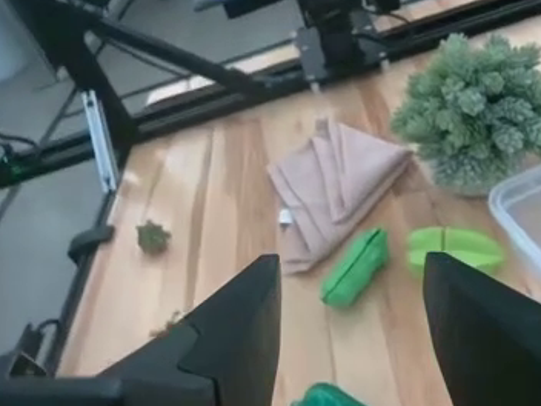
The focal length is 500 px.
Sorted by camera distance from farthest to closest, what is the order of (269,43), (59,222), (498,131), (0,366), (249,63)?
(269,43), (59,222), (249,63), (0,366), (498,131)

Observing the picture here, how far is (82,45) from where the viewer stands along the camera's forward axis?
2.314 feet

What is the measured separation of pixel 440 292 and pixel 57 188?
110.07 inches

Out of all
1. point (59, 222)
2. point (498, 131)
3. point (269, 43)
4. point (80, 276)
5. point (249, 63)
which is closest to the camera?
point (498, 131)

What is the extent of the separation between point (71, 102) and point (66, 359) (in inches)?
127.21

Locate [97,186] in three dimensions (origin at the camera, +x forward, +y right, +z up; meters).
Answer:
(0.749, -0.251, 0.024)

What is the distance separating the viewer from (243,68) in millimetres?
877

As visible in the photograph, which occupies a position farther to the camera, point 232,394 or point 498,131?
point 498,131

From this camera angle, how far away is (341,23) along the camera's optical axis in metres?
0.695

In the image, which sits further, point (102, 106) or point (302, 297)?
point (102, 106)

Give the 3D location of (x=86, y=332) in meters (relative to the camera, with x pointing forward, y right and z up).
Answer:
(0.532, -0.188, -0.133)

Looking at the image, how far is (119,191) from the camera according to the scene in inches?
28.31

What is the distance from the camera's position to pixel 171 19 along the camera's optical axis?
13.200 ft

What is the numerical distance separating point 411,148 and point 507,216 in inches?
8.72

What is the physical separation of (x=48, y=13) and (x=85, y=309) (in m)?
0.396

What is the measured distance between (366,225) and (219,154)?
0.905ft

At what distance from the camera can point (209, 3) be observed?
1051mm

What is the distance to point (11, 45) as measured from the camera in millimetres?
3976

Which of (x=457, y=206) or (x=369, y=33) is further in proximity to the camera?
(x=369, y=33)

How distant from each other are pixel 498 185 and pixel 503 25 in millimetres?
423

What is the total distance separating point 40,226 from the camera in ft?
7.916

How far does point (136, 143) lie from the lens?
2.651ft

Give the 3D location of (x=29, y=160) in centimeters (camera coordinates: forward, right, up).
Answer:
(85.1, -39.6, 7.1)
